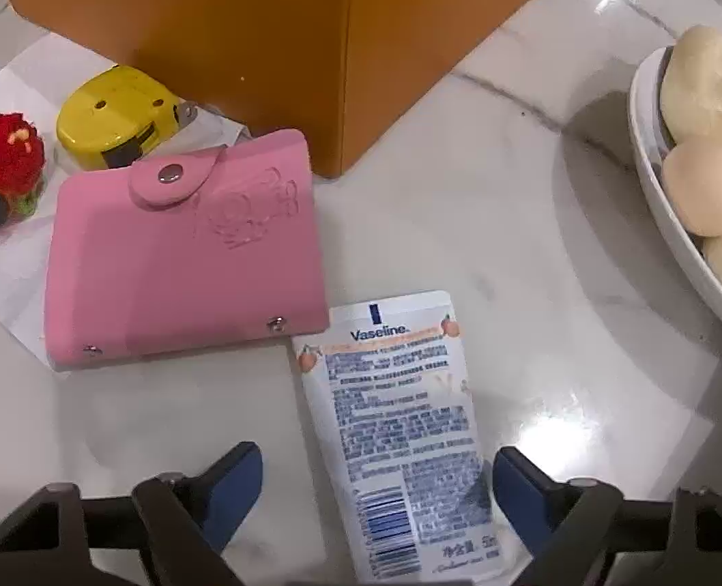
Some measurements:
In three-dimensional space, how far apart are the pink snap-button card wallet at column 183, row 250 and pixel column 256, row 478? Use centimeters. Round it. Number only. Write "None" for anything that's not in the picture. 8
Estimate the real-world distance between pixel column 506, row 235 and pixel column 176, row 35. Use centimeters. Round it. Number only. 16
